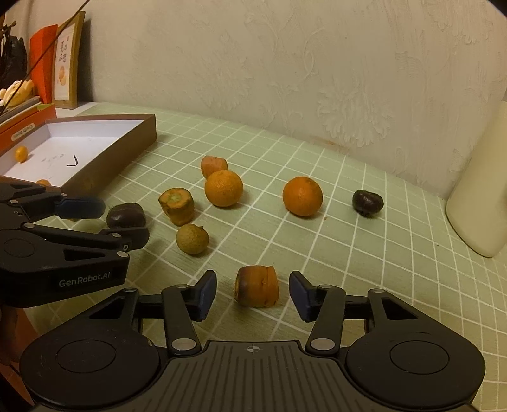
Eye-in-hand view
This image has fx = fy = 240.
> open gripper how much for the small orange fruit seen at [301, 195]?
roughly 1.7 inches
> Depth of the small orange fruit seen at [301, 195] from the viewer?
roughly 9.3 inches
